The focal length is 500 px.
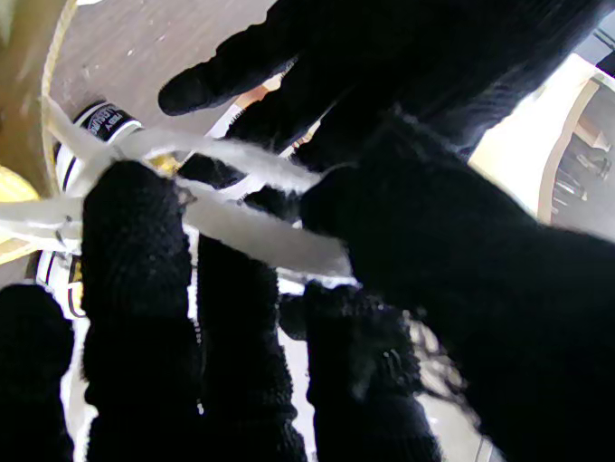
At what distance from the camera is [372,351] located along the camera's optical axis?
0.116 m

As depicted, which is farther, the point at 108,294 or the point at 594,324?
the point at 108,294

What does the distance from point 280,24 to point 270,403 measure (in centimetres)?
14.4

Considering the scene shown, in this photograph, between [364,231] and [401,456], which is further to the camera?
[401,456]

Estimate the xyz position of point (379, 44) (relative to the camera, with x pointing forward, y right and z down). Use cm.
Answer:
(16.7, 2.2, -6.0)

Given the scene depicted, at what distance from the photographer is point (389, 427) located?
0.113 meters

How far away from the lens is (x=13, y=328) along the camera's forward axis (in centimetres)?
8.4

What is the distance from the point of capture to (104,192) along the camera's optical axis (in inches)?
3.57

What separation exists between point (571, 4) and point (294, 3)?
9.2 centimetres

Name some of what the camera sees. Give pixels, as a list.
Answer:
- lace [256,233]

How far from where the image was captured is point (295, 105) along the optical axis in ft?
0.622

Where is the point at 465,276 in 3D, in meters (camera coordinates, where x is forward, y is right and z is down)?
(0.066, 0.019, 0.006)

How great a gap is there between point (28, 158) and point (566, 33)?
15.0 cm

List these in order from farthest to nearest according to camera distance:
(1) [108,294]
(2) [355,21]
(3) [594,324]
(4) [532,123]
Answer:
(4) [532,123], (2) [355,21], (1) [108,294], (3) [594,324]

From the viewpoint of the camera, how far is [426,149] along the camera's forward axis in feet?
0.258

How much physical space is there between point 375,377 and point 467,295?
2.22 inches

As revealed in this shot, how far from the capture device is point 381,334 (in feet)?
0.381

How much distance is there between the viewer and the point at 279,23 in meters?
0.195
